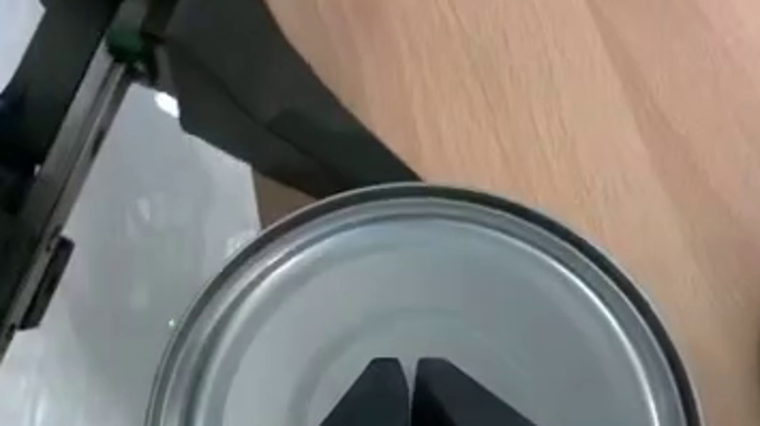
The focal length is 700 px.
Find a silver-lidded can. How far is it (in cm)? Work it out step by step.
Location: (414, 270)
Endpoints: (161, 365), (670, 346)
Size in pixels = sqrt((670 - 161)^2 + (365 - 346)^2) = 509 px
True size ≈ 8.3 cm
Distance from the camera = focal length * true size / size in pixels = 700 * 8.3 / 509 = 11.4 cm
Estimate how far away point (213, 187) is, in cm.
18.0
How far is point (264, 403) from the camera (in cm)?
11.5
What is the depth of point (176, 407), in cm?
11.4
